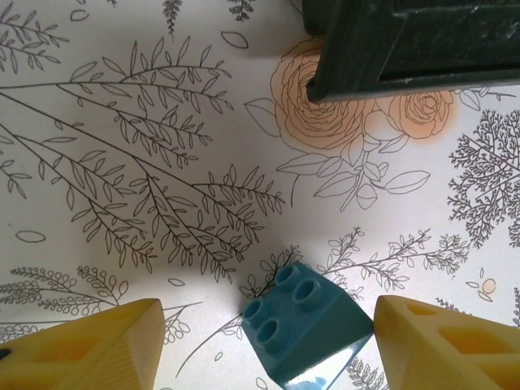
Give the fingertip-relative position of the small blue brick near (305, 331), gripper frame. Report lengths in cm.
right: 1.0 cm, down: 0.0 cm and back: 0.7 cm
